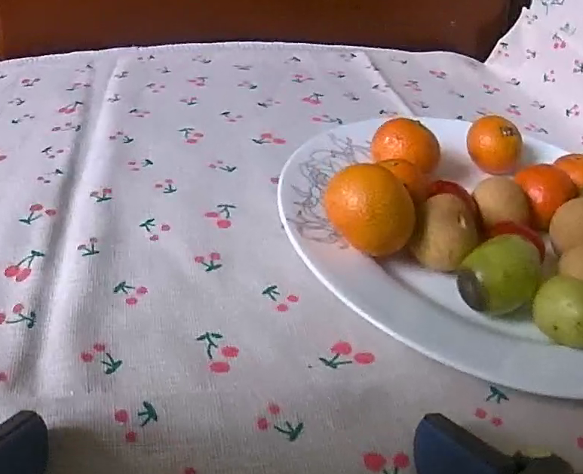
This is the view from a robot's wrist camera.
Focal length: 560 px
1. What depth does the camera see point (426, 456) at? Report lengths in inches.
4.9 in
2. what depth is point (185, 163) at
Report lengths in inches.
11.0 in
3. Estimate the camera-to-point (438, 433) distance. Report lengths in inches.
4.6 in
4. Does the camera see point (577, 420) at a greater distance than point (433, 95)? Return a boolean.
False
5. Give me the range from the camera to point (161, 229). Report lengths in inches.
9.1 in
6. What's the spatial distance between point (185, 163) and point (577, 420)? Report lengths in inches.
8.4 in
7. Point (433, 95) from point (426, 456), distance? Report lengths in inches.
12.4 in
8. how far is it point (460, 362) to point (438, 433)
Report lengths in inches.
2.0 in
